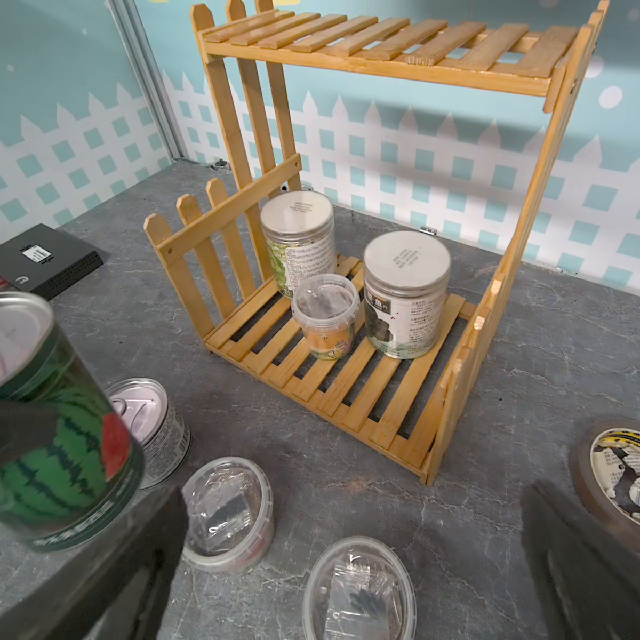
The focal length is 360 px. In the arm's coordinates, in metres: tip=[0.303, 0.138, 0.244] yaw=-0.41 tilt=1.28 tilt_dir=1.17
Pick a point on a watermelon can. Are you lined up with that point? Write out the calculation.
Watermelon can: pixel (57, 442)
Where the gripper would land if lowered vertically: (363, 629)
Error right in the image ≈ -0.148 m
Error up in the image ≈ 0.050 m
Image right, in the arm's axes = (cos(yaw), sin(yaw)) = (cos(-0.41), sin(-0.41)) = (0.917, -0.399)
Image up, in the arm's axes = (-sin(yaw), cos(yaw)) = (0.399, 0.917)
Move = error right · image right + error up · image up = -0.148 · (0.917, -0.399) + 0.050 · (0.399, 0.917) = (-0.116, 0.105) m
New position = tip + move = (0.303, 0.138) + (-0.116, 0.105) = (0.187, 0.243) m
Distance to move = √((-0.116)² + 0.105²) = 0.156 m
Lined up (within 0.02 m)? 0.156 ≥ 0.02, so no
